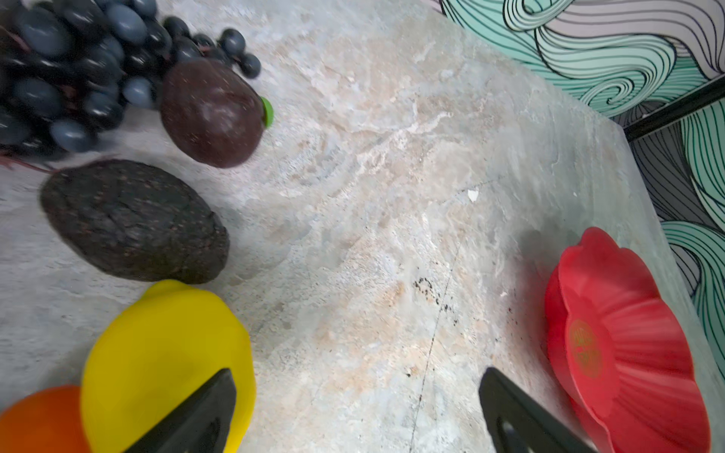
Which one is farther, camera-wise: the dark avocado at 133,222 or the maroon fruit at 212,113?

The maroon fruit.

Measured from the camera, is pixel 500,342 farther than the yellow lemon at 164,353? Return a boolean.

True

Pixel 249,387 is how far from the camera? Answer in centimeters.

About 12.7 centimeters.

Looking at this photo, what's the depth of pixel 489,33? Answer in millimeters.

About 463 millimeters.

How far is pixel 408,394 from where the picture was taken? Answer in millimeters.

About 203 millimeters.

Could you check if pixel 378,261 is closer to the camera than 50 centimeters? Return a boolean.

True

